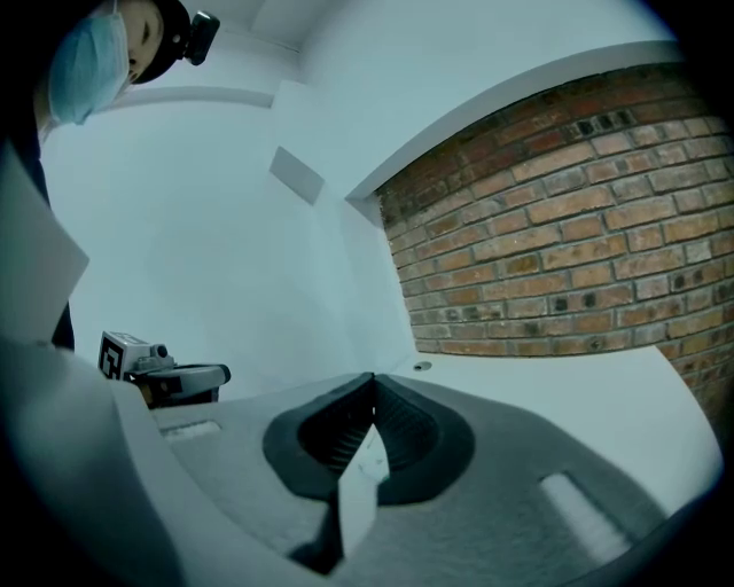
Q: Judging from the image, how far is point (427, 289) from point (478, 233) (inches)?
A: Around 10.2 inches, point to point.
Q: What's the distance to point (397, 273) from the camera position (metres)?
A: 0.701 metres.
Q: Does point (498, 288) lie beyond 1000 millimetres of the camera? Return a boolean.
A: False
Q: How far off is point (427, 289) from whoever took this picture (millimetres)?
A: That's 612 millimetres.
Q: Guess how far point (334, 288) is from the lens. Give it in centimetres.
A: 67.6 centimetres.
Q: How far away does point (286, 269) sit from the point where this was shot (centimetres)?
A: Approximately 57.7 centimetres.
